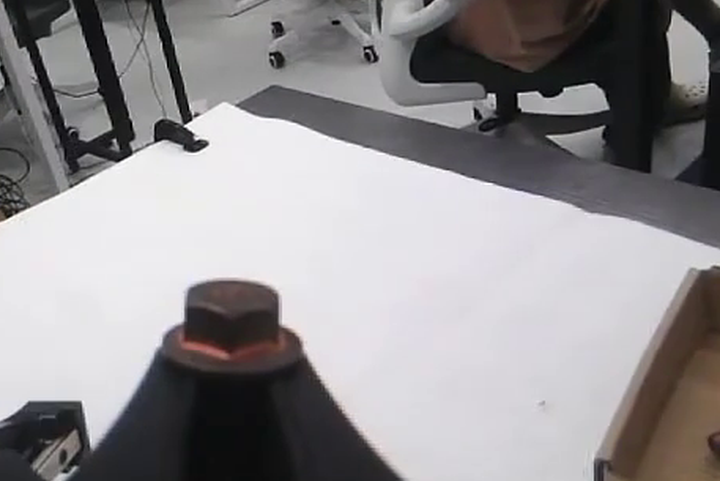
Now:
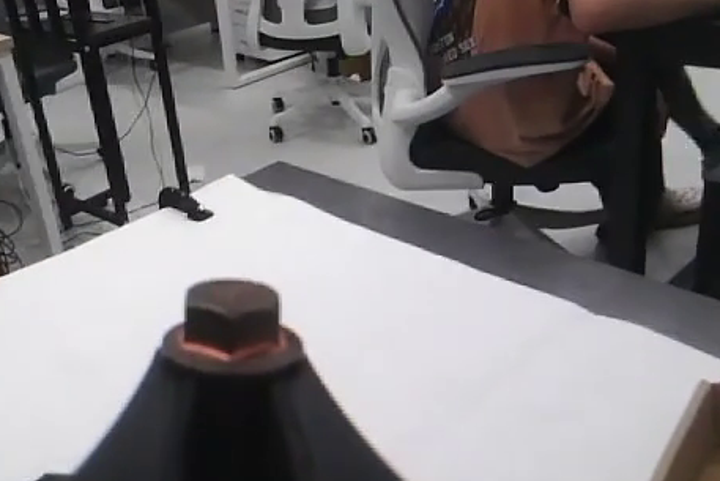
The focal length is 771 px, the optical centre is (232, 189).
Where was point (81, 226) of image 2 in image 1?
[88, 168]
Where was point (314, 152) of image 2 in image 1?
[316, 75]
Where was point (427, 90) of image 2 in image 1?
[425, 1]
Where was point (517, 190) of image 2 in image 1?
[521, 97]
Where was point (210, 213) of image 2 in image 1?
[205, 143]
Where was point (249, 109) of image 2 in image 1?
[248, 36]
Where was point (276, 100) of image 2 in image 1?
[275, 24]
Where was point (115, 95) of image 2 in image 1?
[111, 32]
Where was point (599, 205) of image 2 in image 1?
[605, 107]
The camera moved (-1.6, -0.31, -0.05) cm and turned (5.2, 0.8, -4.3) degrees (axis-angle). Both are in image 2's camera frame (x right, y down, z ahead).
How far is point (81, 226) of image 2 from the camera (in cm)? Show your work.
In image 1: (88, 168)
Lens distortion: small
Without the rotation = (88, 168) rotated by (-5.2, -0.8, 4.3) degrees = (76, 227)
Disparity in x = 76 − 81 = -5 px, too small to triangulate
Estimated depth ≈ 255.5 cm
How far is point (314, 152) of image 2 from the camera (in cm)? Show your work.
In image 1: (316, 75)
Lens distortion: small
Without the rotation = (316, 75) rotated by (-5.2, -0.8, 4.3) degrees = (310, 152)
Disparity in x = 310 − 314 = -4 px, too small to triangulate
Estimated depth ≈ 289.0 cm
